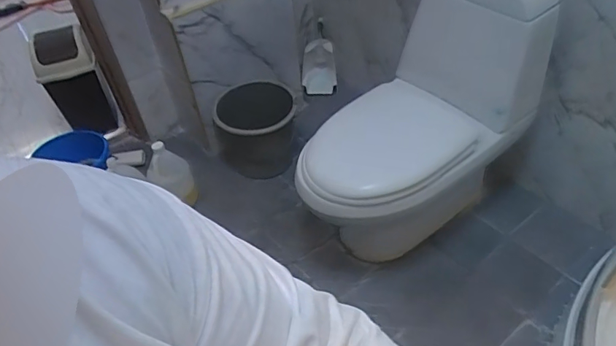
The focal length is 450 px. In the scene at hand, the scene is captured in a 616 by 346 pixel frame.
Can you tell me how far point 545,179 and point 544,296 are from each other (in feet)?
1.442

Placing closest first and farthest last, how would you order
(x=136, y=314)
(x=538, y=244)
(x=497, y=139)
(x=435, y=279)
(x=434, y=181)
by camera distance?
1. (x=136, y=314)
2. (x=434, y=181)
3. (x=497, y=139)
4. (x=435, y=279)
5. (x=538, y=244)

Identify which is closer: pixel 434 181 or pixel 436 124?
pixel 434 181

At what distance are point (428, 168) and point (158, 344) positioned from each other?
126.6 centimetres

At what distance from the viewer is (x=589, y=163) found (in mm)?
1467

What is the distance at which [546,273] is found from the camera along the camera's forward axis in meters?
1.409

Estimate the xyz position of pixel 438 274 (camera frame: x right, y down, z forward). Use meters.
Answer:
(0.422, 0.328, 1.470)

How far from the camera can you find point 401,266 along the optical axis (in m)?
1.539

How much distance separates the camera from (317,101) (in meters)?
2.239

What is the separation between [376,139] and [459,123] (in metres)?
0.248

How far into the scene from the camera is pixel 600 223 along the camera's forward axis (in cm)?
154.1

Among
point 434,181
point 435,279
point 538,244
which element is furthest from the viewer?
point 538,244

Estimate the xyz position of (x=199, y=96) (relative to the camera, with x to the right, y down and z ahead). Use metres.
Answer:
(-0.408, -0.287, 1.708)

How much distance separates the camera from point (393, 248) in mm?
1593

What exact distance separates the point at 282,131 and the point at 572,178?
3.328ft

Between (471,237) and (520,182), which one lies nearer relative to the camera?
(471,237)

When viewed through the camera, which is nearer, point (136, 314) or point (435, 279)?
point (136, 314)

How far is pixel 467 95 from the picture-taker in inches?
54.11

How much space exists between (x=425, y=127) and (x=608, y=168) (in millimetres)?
601

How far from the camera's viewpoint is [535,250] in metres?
1.610

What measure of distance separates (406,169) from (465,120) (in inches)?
8.92

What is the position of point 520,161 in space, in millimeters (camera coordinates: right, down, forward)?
(774, -41, 1656)

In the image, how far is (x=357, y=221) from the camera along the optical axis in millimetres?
1180
